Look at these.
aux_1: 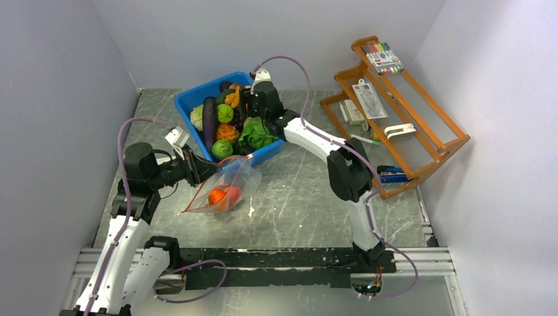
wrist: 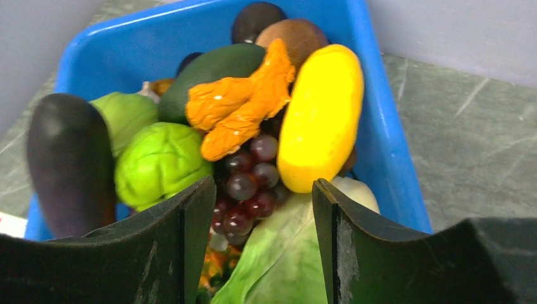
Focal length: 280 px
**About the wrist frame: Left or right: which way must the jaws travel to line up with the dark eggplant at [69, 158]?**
left

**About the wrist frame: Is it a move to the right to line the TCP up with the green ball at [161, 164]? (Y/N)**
N

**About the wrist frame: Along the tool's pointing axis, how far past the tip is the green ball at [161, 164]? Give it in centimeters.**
2.2 cm

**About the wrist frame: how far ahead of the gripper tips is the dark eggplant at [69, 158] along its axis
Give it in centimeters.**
1.6 cm

